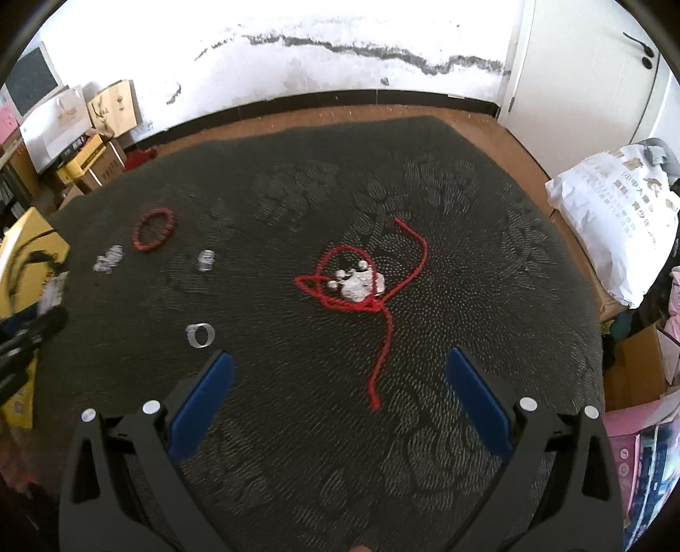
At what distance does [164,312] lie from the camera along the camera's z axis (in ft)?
0.615

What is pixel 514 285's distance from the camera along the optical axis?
18.8 centimetres

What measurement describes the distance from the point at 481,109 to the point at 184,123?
1859 millimetres

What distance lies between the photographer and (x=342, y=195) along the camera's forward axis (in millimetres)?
243

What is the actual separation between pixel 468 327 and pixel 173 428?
0.186m

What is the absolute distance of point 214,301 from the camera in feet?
0.630

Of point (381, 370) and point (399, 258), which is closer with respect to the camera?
point (381, 370)

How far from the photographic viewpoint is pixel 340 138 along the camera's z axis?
300 mm

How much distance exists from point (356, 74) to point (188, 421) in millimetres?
1552

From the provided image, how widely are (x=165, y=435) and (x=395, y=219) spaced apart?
22.0 centimetres

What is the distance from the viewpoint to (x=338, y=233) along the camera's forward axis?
219mm

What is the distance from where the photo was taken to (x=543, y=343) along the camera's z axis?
0.526ft

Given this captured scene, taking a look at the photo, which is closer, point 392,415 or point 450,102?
point 392,415

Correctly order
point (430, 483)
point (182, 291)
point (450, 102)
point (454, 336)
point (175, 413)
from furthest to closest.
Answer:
point (450, 102) → point (182, 291) → point (454, 336) → point (430, 483) → point (175, 413)

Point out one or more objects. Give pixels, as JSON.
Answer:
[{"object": "red cord bracelet", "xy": [361, 284]}]

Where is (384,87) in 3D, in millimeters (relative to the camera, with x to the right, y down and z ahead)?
(242, -1076, 1167)

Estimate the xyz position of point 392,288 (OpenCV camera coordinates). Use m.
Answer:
(0.038, 0.008, 0.192)

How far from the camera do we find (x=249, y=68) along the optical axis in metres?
0.987
